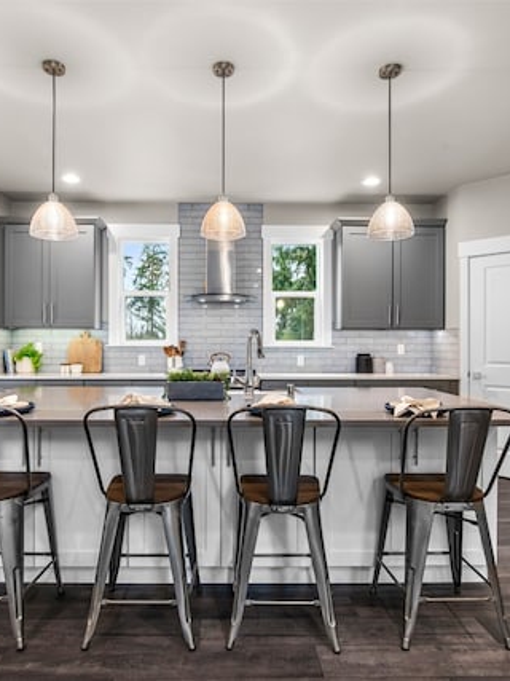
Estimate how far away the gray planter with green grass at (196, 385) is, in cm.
273.2
